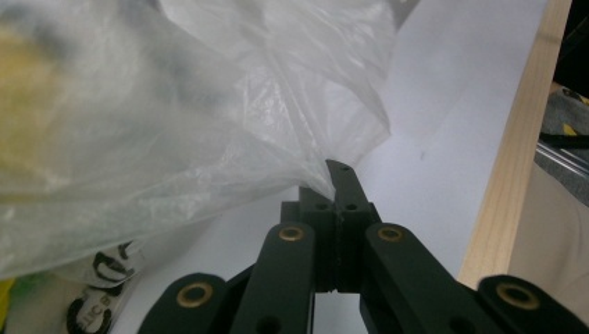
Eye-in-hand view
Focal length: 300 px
Does the gap between the lens and the bag at [159, 118] exceed 7 cm? Answer yes or no. -> yes
How far off is the spot at [353, 89] from whoever took this picture in cm? -> roughly 16.6 cm
What depth would a depth sensor at the camera report for the spot at [541, 80] in cm? -> roughly 21.8 cm
I want to know how far the bag at [159, 118] is from the spot at [467, 64]. Use cm. -> roughly 19.6 cm
Report the depth value at the spot at [467, 24]. Use cm. -> roughly 22.3 cm
